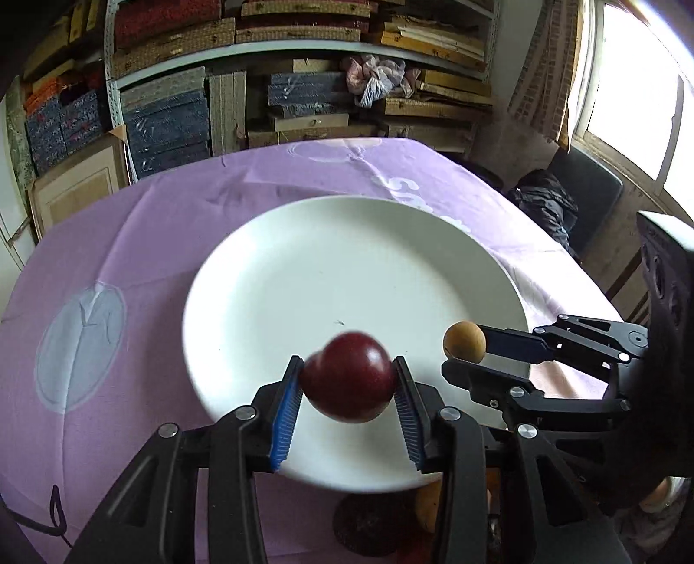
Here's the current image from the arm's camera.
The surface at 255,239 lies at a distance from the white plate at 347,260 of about 0.084 metres.
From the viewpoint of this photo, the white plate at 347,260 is 0.238 metres away.
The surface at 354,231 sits 0.259 metres from the camera.
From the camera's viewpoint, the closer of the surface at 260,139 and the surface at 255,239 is the surface at 255,239.
